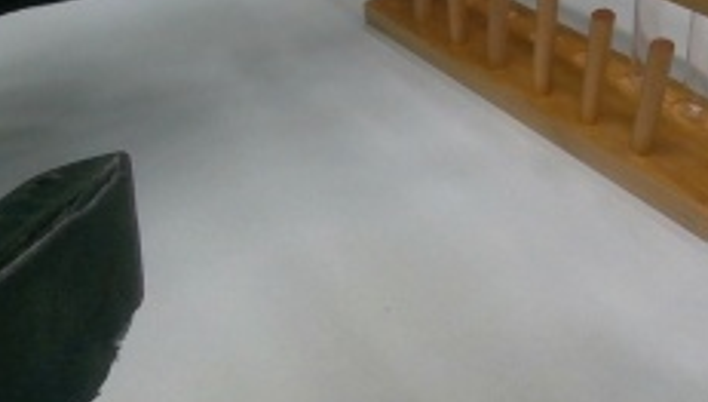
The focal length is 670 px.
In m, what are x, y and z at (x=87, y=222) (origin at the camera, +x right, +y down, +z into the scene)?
(-0.030, 0.002, 0.078)

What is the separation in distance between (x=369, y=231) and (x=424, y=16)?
0.479 feet

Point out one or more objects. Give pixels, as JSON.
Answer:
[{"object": "wooden rack", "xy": [605, 65]}]

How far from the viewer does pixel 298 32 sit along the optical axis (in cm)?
41.6

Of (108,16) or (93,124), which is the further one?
(108,16)

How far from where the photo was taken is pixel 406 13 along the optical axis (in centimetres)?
39.0

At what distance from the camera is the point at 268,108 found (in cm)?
36.4

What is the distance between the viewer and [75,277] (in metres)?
0.08

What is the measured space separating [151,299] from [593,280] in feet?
0.59

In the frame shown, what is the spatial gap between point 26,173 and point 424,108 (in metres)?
0.21

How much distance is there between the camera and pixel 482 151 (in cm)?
32.3

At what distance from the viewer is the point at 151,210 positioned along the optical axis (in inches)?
12.62

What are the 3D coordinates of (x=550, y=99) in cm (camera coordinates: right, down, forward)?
(9.7, -5.0, 32.1)

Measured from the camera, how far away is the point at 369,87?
1.207ft

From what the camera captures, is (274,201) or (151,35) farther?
(151,35)

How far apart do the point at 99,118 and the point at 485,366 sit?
0.828 ft

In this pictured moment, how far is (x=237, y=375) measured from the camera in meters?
0.26

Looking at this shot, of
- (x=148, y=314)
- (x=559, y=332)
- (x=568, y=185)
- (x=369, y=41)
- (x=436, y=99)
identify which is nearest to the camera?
(x=559, y=332)
